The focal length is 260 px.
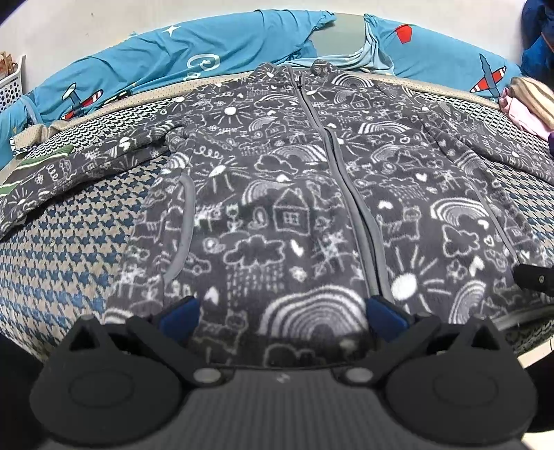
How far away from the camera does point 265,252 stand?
16.8 centimetres

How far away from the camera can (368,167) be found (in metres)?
0.24

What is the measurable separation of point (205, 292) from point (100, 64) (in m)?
0.68

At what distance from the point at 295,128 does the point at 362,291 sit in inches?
9.19

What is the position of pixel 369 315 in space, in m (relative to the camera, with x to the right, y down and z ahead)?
(0.048, 0.042, 0.133)

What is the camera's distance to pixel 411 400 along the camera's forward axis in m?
0.05

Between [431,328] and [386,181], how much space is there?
17.2cm

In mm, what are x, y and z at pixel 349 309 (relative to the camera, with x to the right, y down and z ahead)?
(39, 41, 142)

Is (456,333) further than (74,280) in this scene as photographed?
No

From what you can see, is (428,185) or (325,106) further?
(325,106)

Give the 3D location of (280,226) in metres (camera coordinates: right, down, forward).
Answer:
(-0.002, -0.009, 0.179)

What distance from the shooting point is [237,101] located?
364 millimetres

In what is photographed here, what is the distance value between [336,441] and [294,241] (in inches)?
5.56

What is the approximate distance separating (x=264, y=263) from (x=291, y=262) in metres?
0.02

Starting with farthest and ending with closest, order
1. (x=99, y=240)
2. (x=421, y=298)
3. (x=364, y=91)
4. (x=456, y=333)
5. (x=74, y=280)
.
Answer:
(x=364, y=91)
(x=99, y=240)
(x=74, y=280)
(x=421, y=298)
(x=456, y=333)

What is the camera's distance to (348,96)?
1.185 feet

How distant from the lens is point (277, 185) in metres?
0.20

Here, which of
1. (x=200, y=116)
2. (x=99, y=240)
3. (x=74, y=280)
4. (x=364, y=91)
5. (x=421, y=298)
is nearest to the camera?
(x=421, y=298)

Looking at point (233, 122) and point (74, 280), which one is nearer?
point (74, 280)

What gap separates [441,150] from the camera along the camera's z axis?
27.0cm

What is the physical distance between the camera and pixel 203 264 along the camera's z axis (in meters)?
0.16

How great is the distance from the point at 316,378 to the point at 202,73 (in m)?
0.60

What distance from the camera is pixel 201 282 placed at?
159 mm
